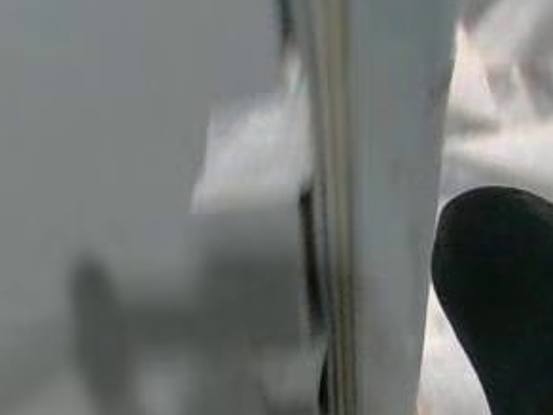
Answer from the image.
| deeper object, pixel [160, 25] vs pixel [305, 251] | pixel [305, 251] |
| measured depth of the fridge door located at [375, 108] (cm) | 17.2 |
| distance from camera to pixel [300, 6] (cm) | 15.0 |
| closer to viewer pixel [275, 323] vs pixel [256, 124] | pixel [256, 124] |
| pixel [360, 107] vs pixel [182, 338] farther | pixel [182, 338] |
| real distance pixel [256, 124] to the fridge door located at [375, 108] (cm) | 2.6 |
